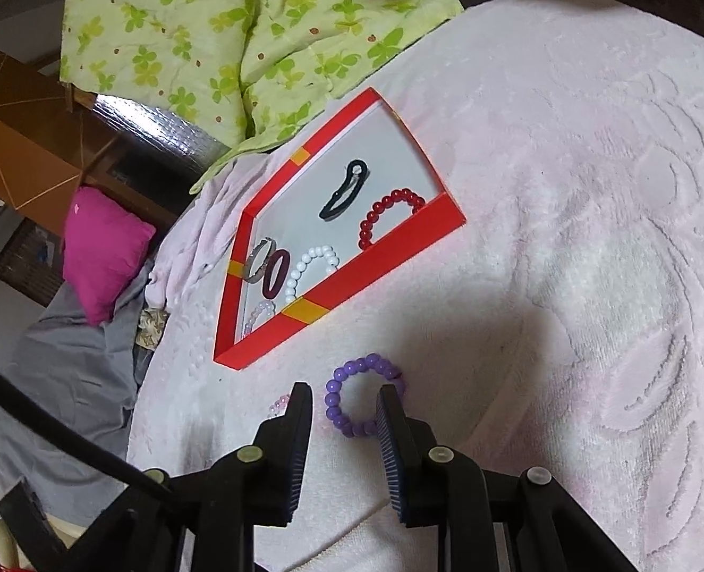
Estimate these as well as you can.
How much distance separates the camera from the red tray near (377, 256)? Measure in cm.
22.1cm.
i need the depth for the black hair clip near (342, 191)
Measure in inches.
12.5in.
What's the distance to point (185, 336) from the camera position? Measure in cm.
51.8cm.
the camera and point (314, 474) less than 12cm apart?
No.
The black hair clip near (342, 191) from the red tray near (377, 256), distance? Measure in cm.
12.6cm.
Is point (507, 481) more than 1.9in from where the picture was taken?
Yes.
